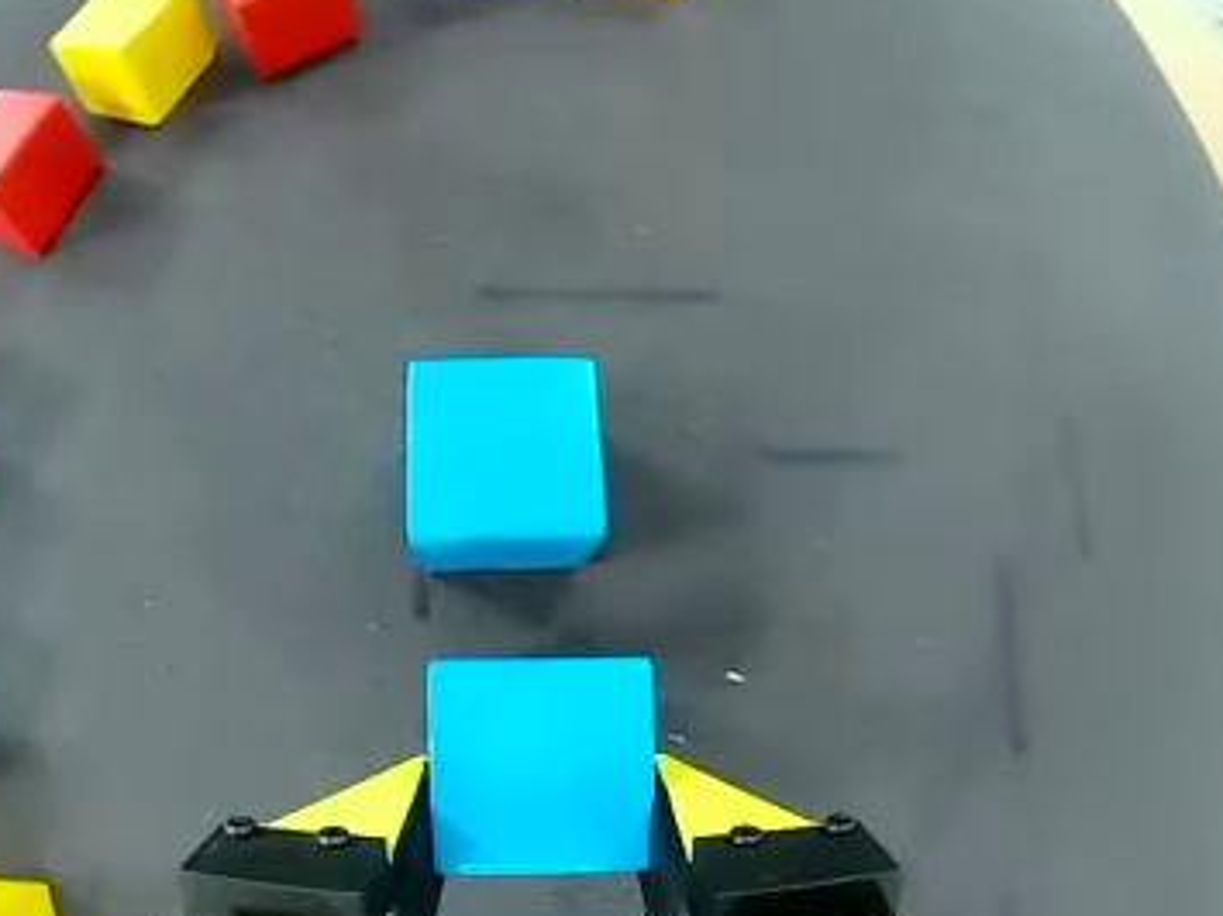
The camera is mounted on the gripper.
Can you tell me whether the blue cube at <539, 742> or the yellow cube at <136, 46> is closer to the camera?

The blue cube

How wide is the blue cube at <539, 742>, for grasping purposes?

About 30 mm

